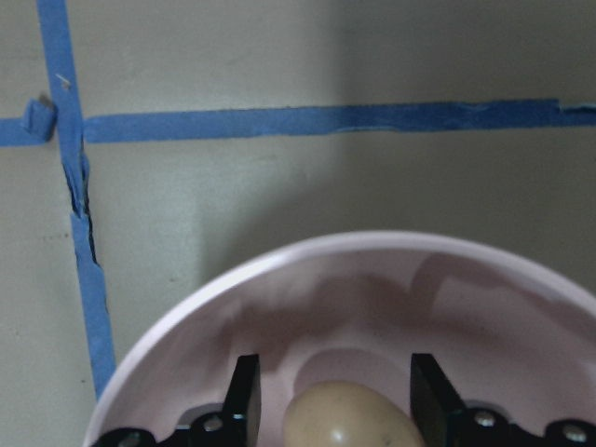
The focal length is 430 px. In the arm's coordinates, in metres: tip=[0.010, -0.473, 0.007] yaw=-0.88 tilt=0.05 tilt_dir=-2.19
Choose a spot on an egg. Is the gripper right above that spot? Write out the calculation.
Egg: pixel (348, 424)
Where the gripper would land: (334, 380)
Offset right in the picture ~ 0.003 m
Offset up in the picture ~ -0.007 m
Picture right, in the arm's axes = (cos(yaw), sin(yaw)) = (cos(-0.88), sin(-0.88)) = (0.637, -0.771)
Picture up, in the arm's axes = (-sin(yaw), cos(yaw)) = (0.771, 0.637)
Move = offset right * picture right + offset up * picture up = 0.003 * (0.637, -0.771) + (-0.007) * (0.771, 0.637) = (-0.003, -0.007) m
New position = tip + move = (0.010, -0.473) + (-0.003, -0.007) = (0.007, -0.480) m
Length of the move = sqrt((-0.003)**2 + (-0.007)**2) = 0.008 m
Lined up (within 0.02 m)? 0.008 < 0.02, so yes
